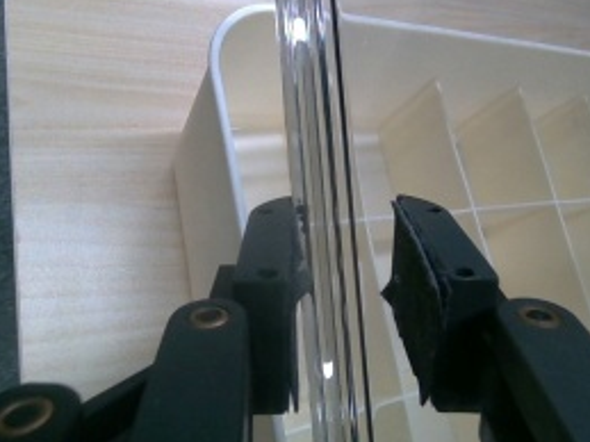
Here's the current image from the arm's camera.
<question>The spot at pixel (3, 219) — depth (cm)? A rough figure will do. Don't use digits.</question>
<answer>Seventy-five centimetres.</answer>
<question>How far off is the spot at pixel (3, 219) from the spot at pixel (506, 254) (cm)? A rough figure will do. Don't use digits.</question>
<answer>Seventy-four centimetres.</answer>
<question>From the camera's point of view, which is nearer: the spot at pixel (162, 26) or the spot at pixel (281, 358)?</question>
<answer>The spot at pixel (281, 358).</answer>
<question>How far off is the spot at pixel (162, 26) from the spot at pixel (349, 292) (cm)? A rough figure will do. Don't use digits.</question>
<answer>Eighteen centimetres.</answer>
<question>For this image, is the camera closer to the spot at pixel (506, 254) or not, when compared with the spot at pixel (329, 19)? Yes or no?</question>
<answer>No.</answer>
